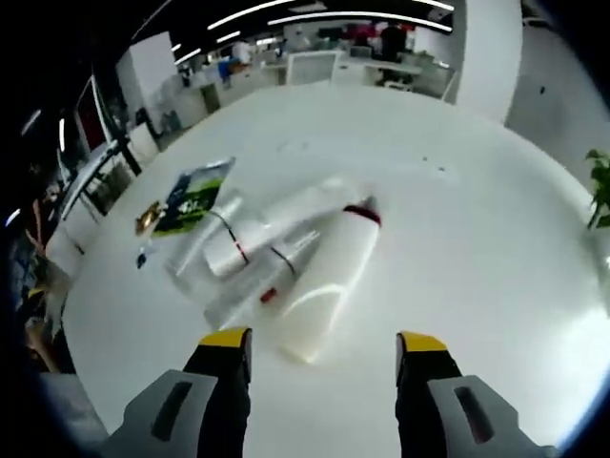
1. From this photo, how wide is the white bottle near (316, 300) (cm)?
3.6 centimeters.
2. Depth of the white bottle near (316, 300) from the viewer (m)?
0.132 meters.
